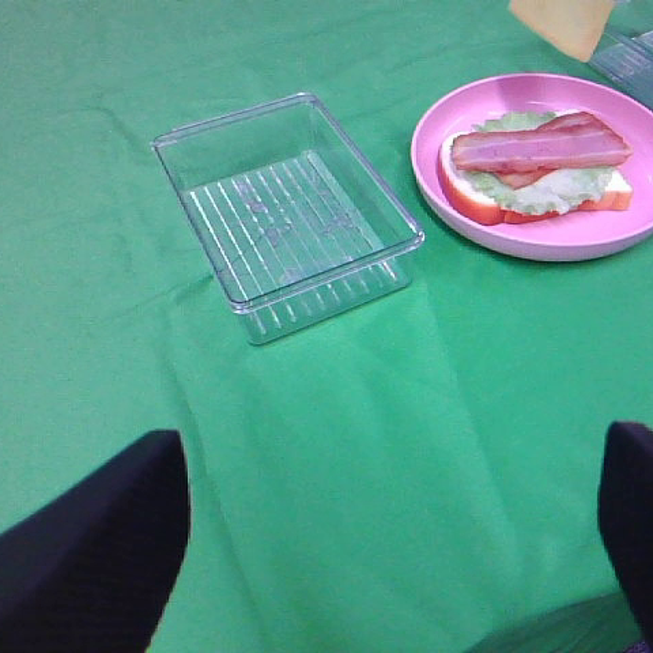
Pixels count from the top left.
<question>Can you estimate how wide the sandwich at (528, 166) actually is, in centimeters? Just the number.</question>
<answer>14.2</answer>
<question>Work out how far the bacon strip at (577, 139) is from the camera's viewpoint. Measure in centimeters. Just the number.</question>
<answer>52.0</answer>
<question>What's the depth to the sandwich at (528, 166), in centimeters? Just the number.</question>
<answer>50.5</answer>
